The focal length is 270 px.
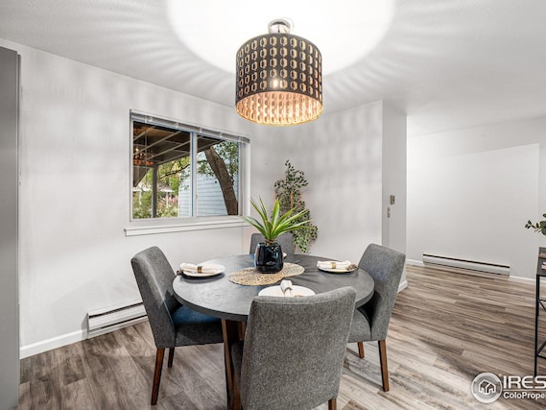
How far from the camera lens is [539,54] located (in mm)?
2138

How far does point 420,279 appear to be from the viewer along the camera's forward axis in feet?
13.3

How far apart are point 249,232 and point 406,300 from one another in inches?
85.4

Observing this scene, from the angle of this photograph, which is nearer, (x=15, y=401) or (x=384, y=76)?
(x=15, y=401)

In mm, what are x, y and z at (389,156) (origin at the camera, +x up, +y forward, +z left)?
(615, 3448, -1497)

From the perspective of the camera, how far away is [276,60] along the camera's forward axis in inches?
59.0

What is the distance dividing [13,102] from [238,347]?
6.26ft

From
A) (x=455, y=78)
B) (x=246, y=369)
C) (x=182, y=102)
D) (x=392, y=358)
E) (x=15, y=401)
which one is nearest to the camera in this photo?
(x=246, y=369)

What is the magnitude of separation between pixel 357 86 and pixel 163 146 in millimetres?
2246

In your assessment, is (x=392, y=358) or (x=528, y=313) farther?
(x=528, y=313)

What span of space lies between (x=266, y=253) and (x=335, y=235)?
2126mm

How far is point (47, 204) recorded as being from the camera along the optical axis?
7.64 ft

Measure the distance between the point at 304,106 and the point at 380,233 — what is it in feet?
6.78

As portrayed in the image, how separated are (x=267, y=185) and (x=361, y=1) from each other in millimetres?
2688

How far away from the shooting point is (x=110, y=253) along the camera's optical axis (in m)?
2.66

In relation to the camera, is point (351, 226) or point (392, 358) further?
point (351, 226)

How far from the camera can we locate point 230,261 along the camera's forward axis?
2220mm

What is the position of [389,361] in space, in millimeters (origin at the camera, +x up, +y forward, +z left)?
(-1200, 2057, -893)

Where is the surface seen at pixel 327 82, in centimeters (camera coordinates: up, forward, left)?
(125, 276, -56)

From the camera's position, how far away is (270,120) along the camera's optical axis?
1935 mm

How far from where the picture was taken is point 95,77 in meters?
2.57

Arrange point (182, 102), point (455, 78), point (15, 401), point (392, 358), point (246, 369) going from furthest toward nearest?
point (182, 102), point (455, 78), point (392, 358), point (15, 401), point (246, 369)

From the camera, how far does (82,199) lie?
2.50 m
